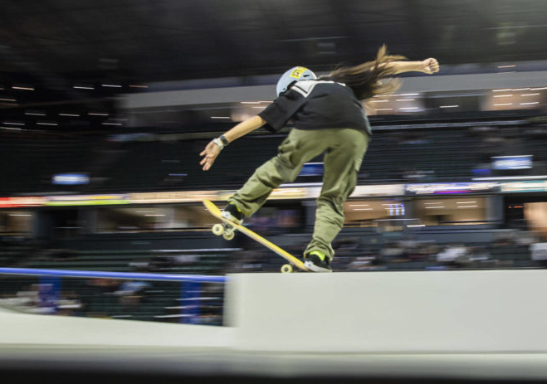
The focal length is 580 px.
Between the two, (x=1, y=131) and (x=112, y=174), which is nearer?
(x=112, y=174)

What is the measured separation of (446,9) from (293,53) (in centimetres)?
468

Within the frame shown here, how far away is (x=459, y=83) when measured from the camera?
1665cm

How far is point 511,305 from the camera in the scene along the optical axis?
3.75ft

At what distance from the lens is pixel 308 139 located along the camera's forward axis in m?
2.36

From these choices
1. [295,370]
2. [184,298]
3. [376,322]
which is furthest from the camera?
[184,298]

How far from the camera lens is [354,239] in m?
11.5

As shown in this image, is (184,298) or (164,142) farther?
(164,142)

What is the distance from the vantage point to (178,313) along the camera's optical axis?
3.82 meters

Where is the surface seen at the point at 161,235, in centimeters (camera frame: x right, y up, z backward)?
(-273, -105, -1460)

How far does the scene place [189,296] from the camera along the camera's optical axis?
383cm

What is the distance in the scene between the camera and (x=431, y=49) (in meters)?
15.7

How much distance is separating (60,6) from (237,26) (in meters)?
4.32

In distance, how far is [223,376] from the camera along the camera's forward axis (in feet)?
1.62

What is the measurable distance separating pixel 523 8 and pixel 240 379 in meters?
14.7

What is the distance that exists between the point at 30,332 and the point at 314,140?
86.8 inches

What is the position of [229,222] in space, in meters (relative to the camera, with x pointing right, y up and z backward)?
(-0.18, -0.13, -2.45)

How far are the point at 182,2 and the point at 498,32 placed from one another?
806cm

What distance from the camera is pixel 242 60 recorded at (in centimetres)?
1747

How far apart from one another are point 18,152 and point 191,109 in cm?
542

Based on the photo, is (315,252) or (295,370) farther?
(315,252)

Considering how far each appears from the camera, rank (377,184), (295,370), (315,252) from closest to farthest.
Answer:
1. (295,370)
2. (315,252)
3. (377,184)

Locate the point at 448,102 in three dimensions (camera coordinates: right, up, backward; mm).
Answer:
(5236, 2681, -16851)
